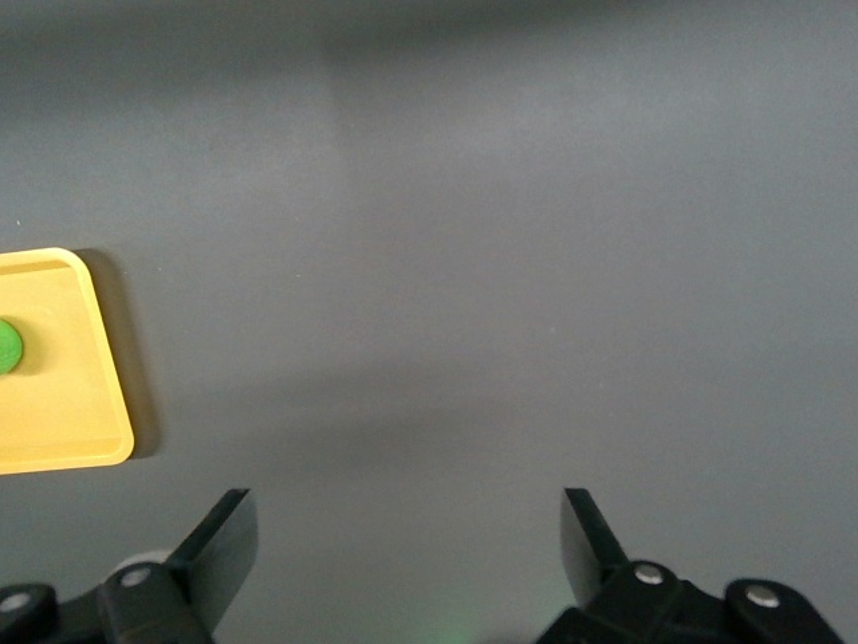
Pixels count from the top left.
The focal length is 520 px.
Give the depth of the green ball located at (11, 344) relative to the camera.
60.4 centimetres.
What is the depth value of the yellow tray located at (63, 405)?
I'd estimate 64.4 centimetres.
